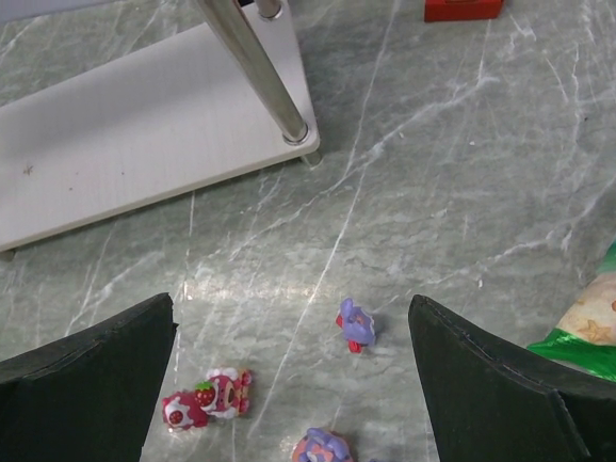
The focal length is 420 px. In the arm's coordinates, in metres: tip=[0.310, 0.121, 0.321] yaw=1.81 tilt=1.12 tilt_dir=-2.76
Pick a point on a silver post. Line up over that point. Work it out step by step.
Silver post: at (223, 26)
Where the gripper would land: (387, 334)
Error right in the image ≈ -0.072 m
Error up in the image ≈ 0.191 m
Image right, in the arm's axes = (cos(yaw), sin(yaw)) = (cos(1.81), sin(1.81)) = (-0.237, 0.972)
Image up, in the arm's axes = (-sin(yaw), cos(yaw)) = (-0.972, -0.237)
Move = error right · image right + error up · image up = -0.072 · (-0.237, 0.972) + 0.191 · (-0.972, -0.237) = (-0.169, -0.115) m
Goal = tip + move = (0.310, 0.121) + (-0.169, -0.115) = (0.141, 0.006) m
Length of the move = √((-0.169)² + (-0.115)²) = 0.204 m
Already lined up (within 0.02 m)? 0.204 ≥ 0.02, so no
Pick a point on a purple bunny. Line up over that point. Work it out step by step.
Purple bunny: at (355, 322)
Where the gripper would land: (387, 334)
Error right in the image ≈ -0.023 m
Error up in the image ≈ 0.009 m
Image right, in the arm's axes = (cos(yaw), sin(yaw)) = (cos(1.81), sin(1.81)) = (-0.237, 0.972)
Image up, in the arm's axes = (-sin(yaw), cos(yaw)) = (-0.972, -0.237)
Move = error right · image right + error up · image up = -0.023 · (-0.237, 0.972) + 0.009 · (-0.972, -0.237) = (-0.003, -0.024) m
Goal = tip + move = (0.310, 0.121) + (-0.003, -0.024) = (0.307, 0.097) m
Length of the move = √((-0.003)² + (-0.024)²) = 0.024 m
Already lined up (within 0.02 m)? 0.024 ≥ 0.02, so no
